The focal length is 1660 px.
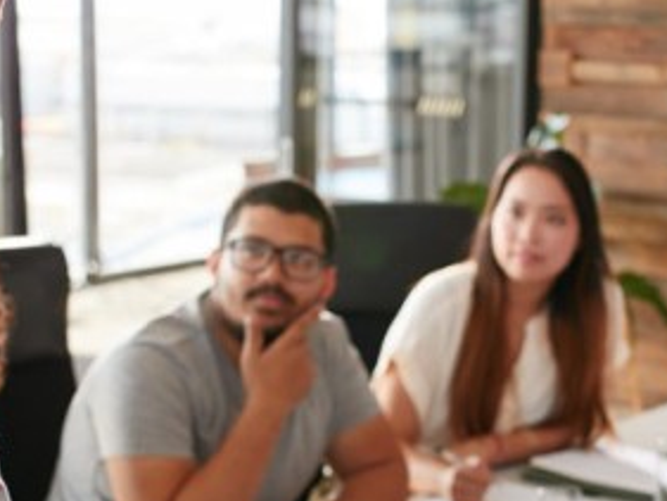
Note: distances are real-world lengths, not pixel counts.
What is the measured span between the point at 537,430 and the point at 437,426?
0.21m

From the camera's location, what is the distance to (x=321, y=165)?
546 cm

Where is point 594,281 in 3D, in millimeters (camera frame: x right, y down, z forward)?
(533, 63, 3354)

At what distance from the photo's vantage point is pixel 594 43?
4674 mm

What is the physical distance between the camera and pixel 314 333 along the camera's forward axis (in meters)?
2.75

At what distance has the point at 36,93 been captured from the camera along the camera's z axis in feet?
23.7

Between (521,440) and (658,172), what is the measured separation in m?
1.73

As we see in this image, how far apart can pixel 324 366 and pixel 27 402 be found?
19.7 inches

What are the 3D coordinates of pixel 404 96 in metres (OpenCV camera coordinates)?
(0.22, -0.48, 5.22)

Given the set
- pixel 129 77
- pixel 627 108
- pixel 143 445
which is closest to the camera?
pixel 143 445

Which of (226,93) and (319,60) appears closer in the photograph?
(319,60)

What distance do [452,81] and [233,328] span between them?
262 cm

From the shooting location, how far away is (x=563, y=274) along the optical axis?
3367 mm

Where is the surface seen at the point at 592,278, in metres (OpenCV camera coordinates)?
(0.53, 0.06, 3.35)

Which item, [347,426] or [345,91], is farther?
[345,91]

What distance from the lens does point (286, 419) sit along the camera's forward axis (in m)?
2.54

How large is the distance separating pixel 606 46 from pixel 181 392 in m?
2.53

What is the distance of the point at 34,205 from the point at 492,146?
3.20 meters

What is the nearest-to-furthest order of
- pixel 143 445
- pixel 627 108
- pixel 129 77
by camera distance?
pixel 143 445 → pixel 627 108 → pixel 129 77

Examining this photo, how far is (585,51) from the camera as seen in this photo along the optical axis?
470 cm

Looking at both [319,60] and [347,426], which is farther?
[319,60]

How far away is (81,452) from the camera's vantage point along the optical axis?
8.07ft

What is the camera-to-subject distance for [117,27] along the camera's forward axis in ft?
24.5
